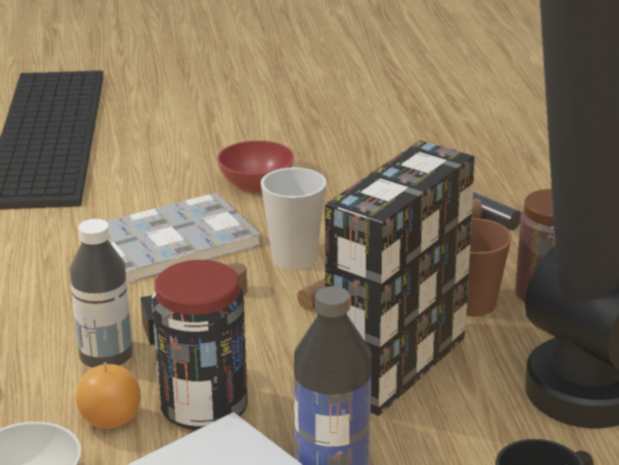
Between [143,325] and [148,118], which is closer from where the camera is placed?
[143,325]

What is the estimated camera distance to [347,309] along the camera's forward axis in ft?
3.896

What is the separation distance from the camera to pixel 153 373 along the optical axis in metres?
1.439

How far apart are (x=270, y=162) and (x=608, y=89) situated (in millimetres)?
749

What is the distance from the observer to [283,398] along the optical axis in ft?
4.585

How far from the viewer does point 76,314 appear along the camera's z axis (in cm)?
142.7

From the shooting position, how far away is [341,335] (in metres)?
1.190

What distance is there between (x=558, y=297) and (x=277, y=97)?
2.786ft

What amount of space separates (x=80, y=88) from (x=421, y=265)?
888mm

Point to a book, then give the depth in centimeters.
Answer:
(179, 234), 166.7 centimeters

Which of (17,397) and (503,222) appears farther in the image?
(503,222)

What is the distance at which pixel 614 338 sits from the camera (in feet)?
4.233

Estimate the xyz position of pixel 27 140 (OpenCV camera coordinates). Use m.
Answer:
(-0.396, -0.128, 1.903)

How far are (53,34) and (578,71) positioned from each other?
1.356 metres

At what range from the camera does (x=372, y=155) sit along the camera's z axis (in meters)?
1.892

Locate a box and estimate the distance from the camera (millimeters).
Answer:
(404, 262), 1318 millimeters

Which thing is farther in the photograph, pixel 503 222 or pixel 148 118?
pixel 148 118

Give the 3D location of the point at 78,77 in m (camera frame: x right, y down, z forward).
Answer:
(-0.358, -0.241, 2.103)

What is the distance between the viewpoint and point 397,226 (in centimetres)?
128.4
